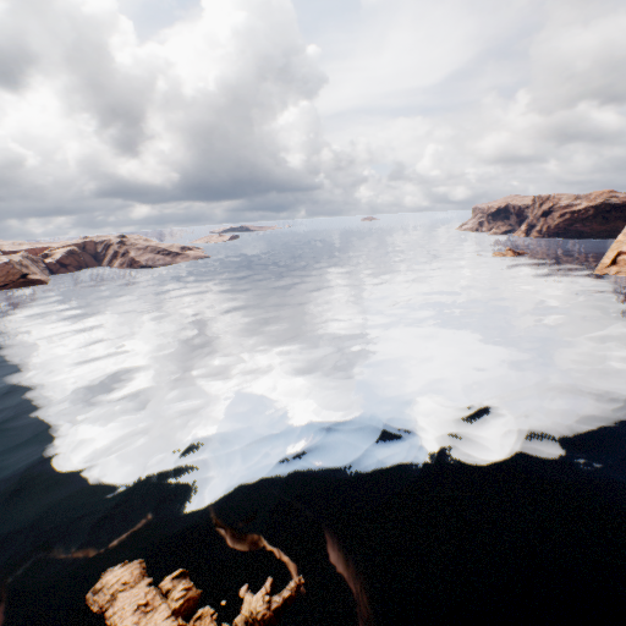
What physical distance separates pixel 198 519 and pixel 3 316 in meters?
76.9

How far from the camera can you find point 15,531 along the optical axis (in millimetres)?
24005

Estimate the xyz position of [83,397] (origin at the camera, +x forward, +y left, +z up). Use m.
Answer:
(40.04, 22.19, -8.14)

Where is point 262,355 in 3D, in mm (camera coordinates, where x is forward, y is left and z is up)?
(46975, 5887, -4876)

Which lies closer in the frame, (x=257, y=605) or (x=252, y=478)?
(x=257, y=605)

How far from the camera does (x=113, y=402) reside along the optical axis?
126 ft

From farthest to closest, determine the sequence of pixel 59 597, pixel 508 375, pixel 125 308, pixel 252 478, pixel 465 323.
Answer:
1. pixel 125 308
2. pixel 465 323
3. pixel 508 375
4. pixel 252 478
5. pixel 59 597

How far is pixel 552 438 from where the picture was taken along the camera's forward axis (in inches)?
1064

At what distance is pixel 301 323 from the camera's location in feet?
191

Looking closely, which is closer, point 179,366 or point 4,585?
point 4,585

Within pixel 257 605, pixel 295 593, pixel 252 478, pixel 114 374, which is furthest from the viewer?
pixel 114 374

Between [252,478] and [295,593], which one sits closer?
[295,593]

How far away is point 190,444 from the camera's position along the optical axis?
101 feet

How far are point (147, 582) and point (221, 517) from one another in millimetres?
4538

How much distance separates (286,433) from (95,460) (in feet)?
44.8

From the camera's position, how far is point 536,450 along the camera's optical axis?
2596cm

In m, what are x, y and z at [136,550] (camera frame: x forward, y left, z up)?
(21.69, 9.08, -12.24)

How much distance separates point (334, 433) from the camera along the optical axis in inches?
1190

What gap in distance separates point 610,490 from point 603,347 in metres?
24.3

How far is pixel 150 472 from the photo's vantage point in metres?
27.8

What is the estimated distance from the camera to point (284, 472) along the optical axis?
2642 cm

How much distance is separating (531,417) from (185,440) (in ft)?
87.0

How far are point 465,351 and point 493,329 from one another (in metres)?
8.76
